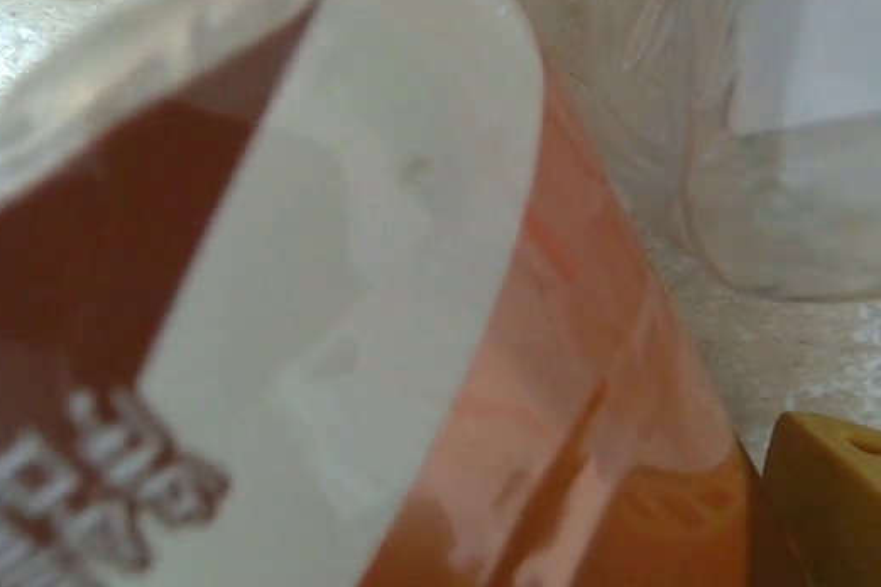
fingertips → the copper-brown bottle seen at (540, 361): 1.4 inches
